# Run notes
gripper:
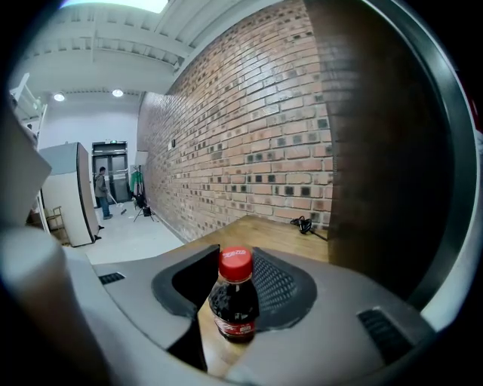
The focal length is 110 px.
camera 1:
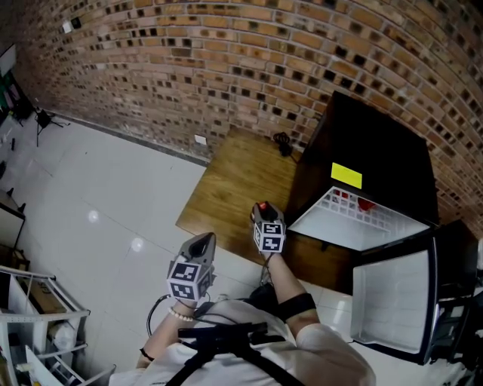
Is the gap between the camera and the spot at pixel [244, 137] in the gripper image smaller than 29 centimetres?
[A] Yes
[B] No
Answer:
[B] No
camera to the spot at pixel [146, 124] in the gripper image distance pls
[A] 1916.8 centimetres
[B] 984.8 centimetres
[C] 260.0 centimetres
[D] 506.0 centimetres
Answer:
[C] 260.0 centimetres
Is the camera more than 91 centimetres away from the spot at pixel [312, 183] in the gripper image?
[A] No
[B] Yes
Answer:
[A] No
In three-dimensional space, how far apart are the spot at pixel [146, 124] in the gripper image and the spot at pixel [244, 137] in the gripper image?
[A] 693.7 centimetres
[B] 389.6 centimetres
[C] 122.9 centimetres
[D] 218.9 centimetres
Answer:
[B] 389.6 centimetres
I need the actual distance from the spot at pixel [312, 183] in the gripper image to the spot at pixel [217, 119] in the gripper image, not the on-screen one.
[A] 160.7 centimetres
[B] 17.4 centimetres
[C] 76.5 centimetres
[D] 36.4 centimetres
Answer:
[C] 76.5 centimetres
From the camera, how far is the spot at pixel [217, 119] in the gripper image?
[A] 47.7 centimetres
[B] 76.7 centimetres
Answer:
[B] 76.7 centimetres
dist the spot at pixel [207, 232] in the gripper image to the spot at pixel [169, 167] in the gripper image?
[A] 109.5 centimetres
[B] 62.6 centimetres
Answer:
[A] 109.5 centimetres
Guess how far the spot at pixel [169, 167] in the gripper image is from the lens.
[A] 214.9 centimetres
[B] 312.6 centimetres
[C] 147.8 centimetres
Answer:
[C] 147.8 centimetres
